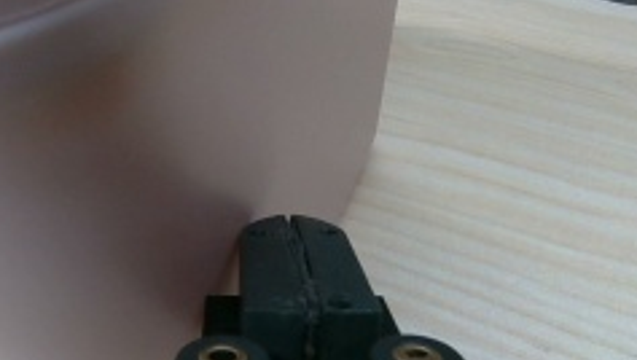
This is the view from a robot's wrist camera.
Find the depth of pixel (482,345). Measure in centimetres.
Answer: 16.7
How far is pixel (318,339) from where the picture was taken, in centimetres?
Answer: 7.9
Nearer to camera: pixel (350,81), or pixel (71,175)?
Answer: pixel (71,175)
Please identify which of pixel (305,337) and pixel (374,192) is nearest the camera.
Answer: pixel (305,337)
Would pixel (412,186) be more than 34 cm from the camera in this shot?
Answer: Nope
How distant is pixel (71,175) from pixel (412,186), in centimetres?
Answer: 15.7
